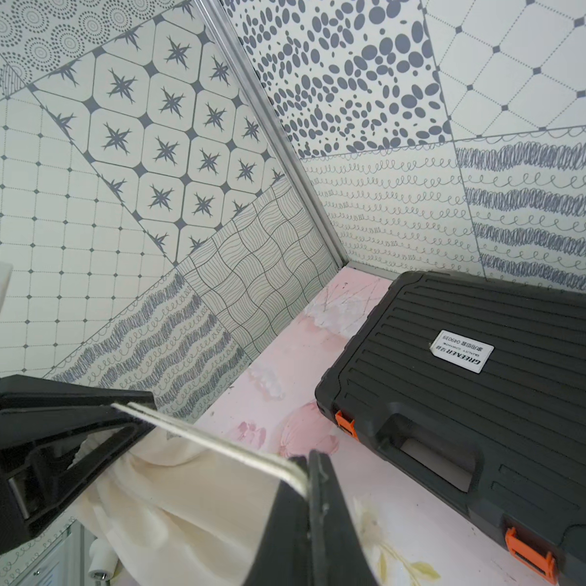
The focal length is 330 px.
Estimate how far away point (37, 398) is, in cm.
18.5
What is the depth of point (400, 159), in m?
0.518
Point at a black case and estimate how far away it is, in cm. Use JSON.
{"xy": [574, 426], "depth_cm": 31.3}
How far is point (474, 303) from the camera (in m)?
0.466
